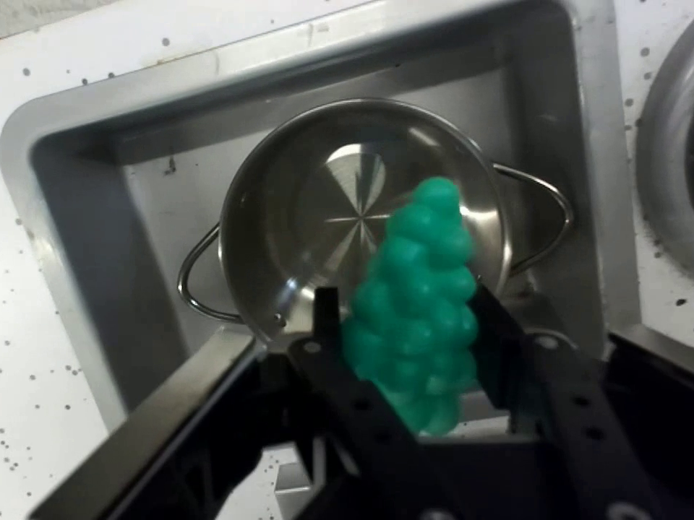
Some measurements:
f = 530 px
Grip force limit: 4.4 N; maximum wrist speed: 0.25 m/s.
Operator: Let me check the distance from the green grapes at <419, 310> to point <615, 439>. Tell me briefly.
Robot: roughly 6.0 centimetres
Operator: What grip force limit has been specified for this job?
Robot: 4.4 N
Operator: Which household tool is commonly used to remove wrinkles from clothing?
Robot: An iron
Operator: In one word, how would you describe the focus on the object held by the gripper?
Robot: Blurry
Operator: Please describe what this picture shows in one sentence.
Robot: A black gripper holds a bumpy green object resembling a bunch of grapes above a two-handled metal pot in a sink.
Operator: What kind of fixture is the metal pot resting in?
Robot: The pot is resting in a metal sink basin.
